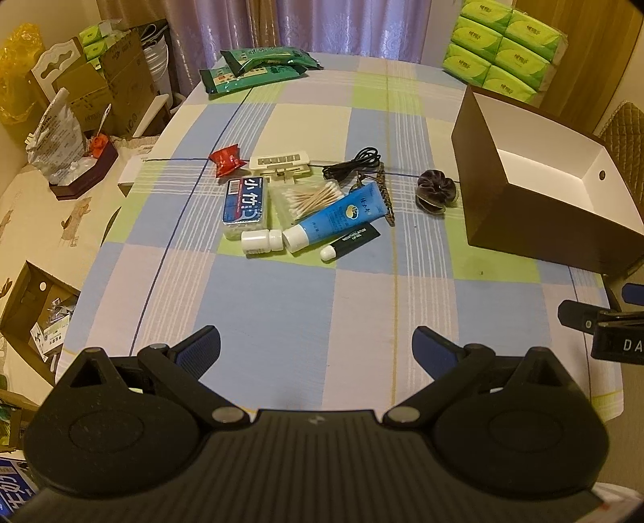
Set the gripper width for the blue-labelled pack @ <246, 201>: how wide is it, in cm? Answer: Roughly 6 cm.
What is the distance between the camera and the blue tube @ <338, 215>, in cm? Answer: Roughly 36 cm.
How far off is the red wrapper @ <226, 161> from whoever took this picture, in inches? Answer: Roughly 16 in.
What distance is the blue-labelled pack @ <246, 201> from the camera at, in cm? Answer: Roughly 36 cm.
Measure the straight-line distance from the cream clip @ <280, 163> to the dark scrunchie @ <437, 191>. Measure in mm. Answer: Roughly 219 mm.
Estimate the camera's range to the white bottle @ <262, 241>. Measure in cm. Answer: Roughly 34 cm.
